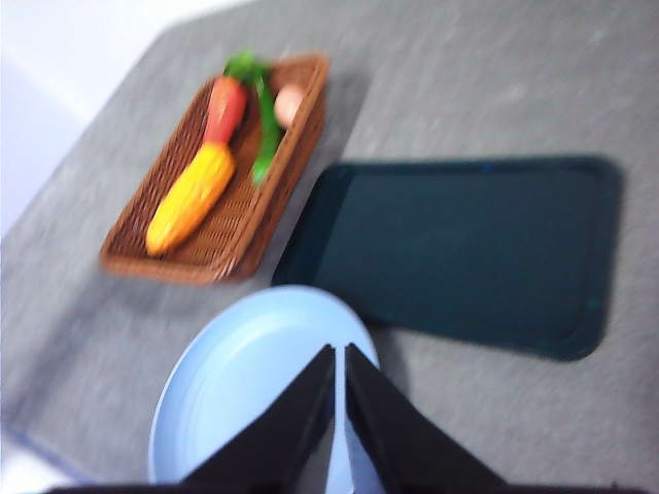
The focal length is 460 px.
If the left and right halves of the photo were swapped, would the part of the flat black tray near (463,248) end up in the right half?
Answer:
No
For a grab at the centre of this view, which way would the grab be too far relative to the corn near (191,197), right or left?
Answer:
Right
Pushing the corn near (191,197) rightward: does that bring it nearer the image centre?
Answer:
Yes
